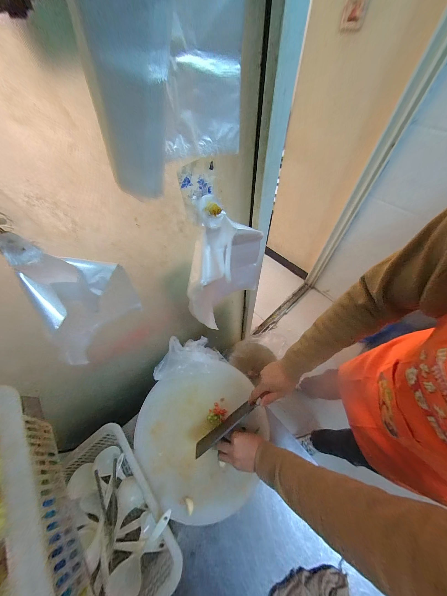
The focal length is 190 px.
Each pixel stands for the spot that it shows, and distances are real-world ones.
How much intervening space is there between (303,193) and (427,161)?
1.873 ft

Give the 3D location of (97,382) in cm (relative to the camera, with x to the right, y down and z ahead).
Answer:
(-32.2, 21.6, 48.6)

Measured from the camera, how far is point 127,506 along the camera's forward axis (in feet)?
1.599

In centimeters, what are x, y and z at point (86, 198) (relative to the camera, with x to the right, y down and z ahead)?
(-16.5, -12.1, 23.0)

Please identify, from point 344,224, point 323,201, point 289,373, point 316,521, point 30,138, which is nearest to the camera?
point 30,138

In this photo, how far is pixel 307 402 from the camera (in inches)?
52.24

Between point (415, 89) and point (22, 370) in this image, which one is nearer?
point (22, 370)

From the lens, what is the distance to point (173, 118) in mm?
238

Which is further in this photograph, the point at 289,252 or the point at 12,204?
the point at 289,252

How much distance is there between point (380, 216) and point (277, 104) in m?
1.125

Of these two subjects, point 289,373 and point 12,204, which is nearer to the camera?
point 12,204

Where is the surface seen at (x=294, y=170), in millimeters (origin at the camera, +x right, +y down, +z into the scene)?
(415, -746, 1110)

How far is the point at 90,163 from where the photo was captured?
21.2 centimetres

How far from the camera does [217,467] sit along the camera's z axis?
489 mm

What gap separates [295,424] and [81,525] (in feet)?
3.829

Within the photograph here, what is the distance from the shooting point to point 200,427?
537 millimetres

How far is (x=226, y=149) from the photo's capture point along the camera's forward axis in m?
0.292

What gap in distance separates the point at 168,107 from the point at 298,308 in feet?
5.272

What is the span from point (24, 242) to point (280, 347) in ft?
3.759

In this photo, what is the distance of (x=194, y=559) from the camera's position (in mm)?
450

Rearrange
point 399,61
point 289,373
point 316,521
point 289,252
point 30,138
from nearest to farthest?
1. point 30,138
2. point 316,521
3. point 289,373
4. point 399,61
5. point 289,252

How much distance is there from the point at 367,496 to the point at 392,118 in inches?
50.26

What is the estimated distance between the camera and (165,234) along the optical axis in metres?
0.340
